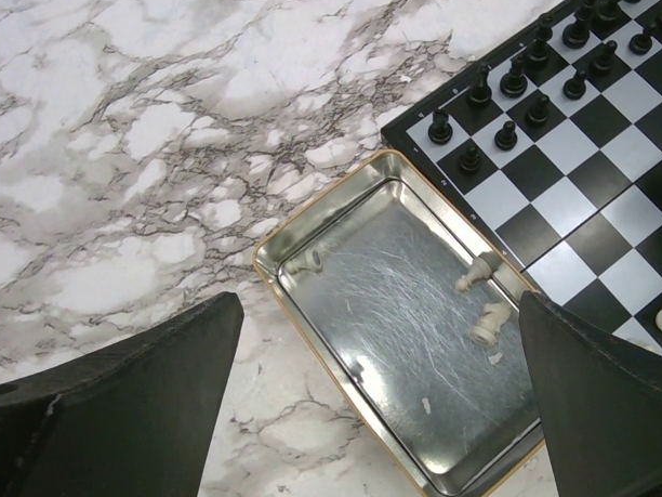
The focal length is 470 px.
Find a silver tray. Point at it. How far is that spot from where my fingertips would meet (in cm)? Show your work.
Where the fingertips would meet: pixel (378, 302), depth ≈ 14.9 cm
Silver tray: pixel (371, 347), depth ≈ 30.9 cm
Ahead = object depth - fingertip depth = 30.9 - 14.9 = 16.0 cm
Right of the fingertips ≈ -1.2 cm
Down from the fingertips ≈ 5.0 cm
Straight-line distance = sqrt(ahead^2 + right^2 + down^2) = sqrt(16.0^2 + (-1.2)^2 + 5.0^2) = 16.8 cm
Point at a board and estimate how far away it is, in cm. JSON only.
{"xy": [643, 161], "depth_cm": 31.7}
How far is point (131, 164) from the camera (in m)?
0.36
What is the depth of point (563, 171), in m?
0.32
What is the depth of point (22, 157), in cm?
37.1
